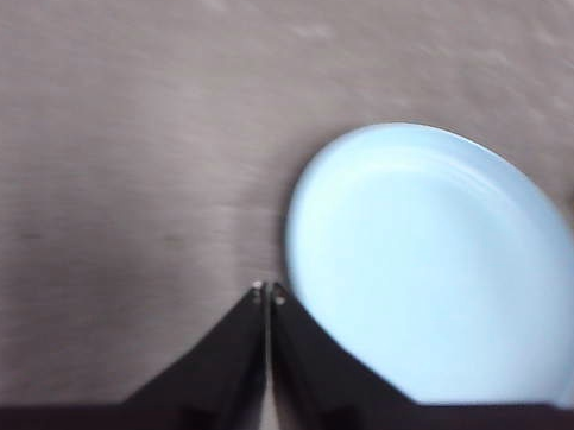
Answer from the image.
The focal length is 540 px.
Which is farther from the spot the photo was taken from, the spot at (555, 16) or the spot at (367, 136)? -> spot at (555, 16)
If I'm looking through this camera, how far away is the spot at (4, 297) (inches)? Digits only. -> 10.5
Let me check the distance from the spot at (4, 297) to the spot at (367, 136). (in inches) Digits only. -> 9.2
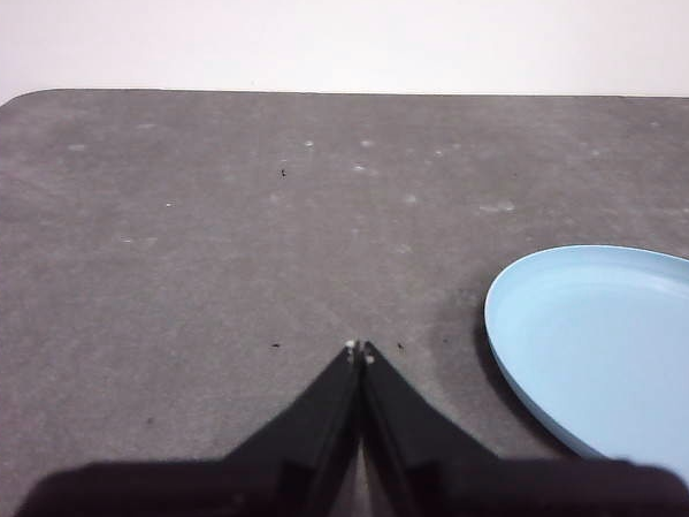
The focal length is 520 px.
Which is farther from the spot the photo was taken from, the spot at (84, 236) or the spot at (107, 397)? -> spot at (84, 236)
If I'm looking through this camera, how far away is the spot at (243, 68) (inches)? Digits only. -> 28.5
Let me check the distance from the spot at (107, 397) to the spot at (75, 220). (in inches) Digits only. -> 7.9
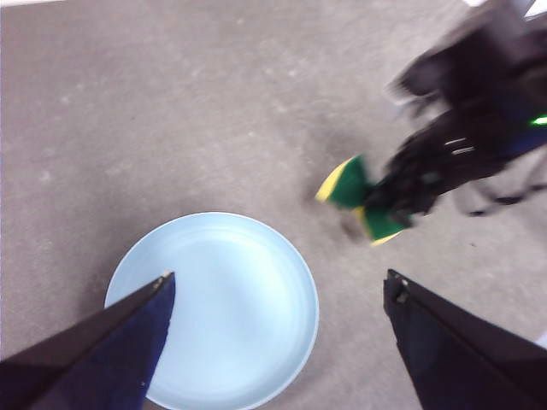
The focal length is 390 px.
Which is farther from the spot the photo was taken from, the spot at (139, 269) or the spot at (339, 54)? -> spot at (339, 54)
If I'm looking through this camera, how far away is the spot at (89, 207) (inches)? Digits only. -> 17.0
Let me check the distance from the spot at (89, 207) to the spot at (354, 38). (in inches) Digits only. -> 22.3
